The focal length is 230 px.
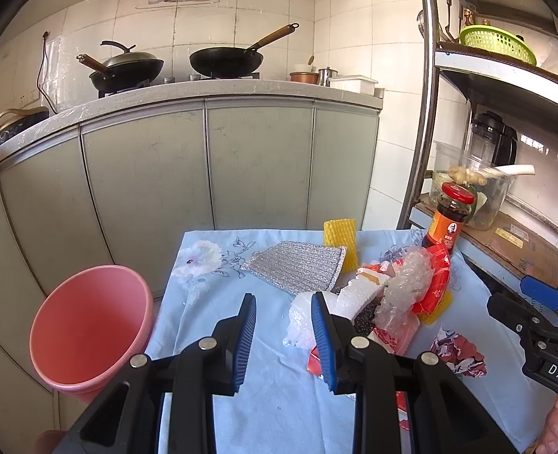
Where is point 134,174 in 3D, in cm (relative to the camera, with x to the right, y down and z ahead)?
(-43.2, -16.4, 59.3)

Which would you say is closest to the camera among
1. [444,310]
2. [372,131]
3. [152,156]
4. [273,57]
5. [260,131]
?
[444,310]

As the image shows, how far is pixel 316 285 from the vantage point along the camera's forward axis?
285 mm

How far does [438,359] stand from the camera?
0.06 m

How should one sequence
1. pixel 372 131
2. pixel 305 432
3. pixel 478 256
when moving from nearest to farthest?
1. pixel 305 432
2. pixel 478 256
3. pixel 372 131

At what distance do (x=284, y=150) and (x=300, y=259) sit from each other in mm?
578

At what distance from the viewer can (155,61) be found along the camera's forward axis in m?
0.63

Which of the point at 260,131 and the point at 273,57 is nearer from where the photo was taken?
the point at 260,131

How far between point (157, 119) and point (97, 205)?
1.043 feet

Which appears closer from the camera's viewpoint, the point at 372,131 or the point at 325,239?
the point at 325,239

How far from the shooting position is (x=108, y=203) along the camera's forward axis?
581 millimetres

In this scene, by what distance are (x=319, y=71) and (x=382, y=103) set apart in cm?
38.9

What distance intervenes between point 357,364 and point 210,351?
51mm

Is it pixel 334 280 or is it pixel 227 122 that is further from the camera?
pixel 227 122

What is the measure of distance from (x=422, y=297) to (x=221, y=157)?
0.68m

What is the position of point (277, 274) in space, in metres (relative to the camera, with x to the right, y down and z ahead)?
(-0.002, 0.064, 0.312)

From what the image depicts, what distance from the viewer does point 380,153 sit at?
3.265 ft

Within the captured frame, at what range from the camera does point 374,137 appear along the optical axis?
97.9 cm

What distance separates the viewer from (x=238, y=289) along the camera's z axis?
29.5 centimetres

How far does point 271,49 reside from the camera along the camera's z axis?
42.14 inches

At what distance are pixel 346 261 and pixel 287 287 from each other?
9.5 cm

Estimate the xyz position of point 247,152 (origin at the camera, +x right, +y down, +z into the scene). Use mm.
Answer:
(-103, -248, 745)

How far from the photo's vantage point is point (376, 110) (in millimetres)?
907
